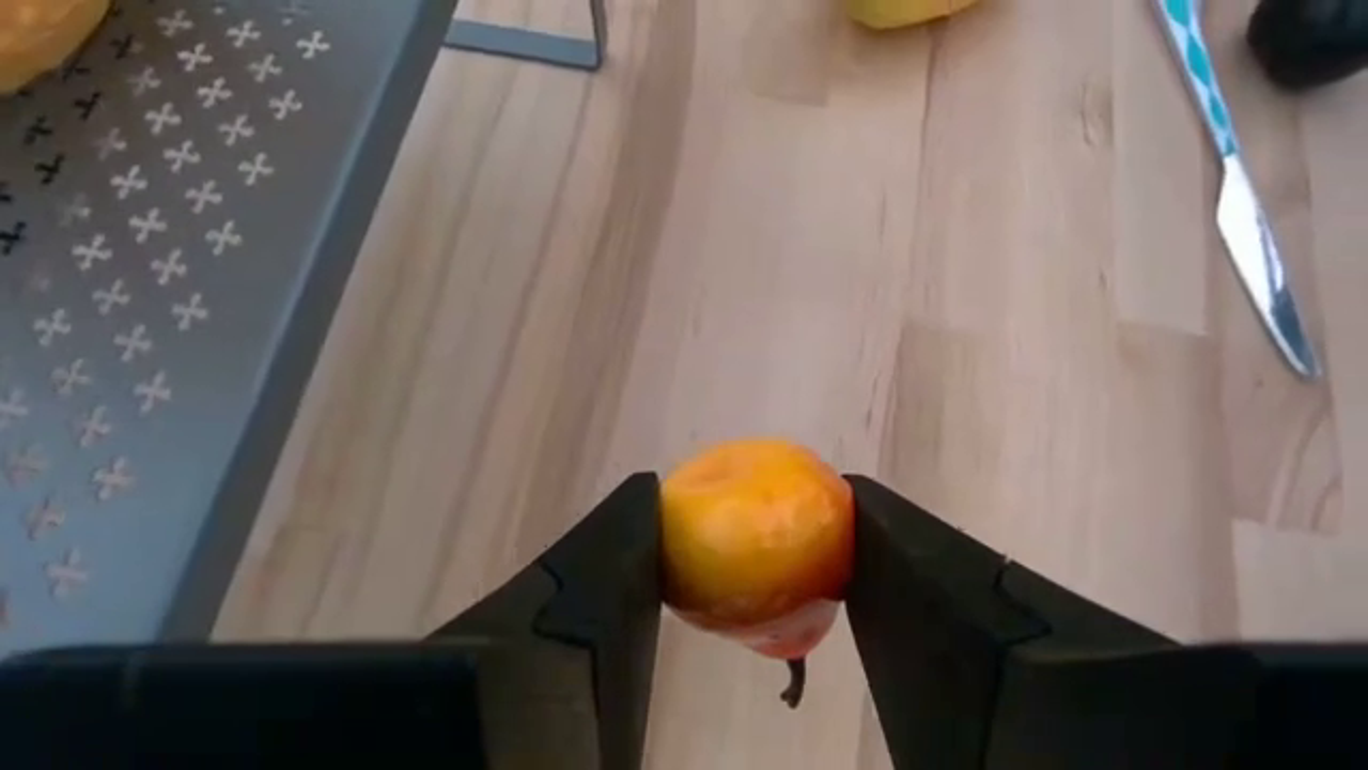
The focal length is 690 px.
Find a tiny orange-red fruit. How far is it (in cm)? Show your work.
Location: (757, 503)
Edge pixels: (663, 572), (849, 572)
Size in the image = 849 - 663 = 186 px
Physical size: about 2.4 cm
Depth = focal length * physical size / size in the image = 690 * 2.4 / 186 = 8.9 cm
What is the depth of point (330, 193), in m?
0.135
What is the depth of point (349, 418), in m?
0.277
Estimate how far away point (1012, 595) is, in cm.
6.7
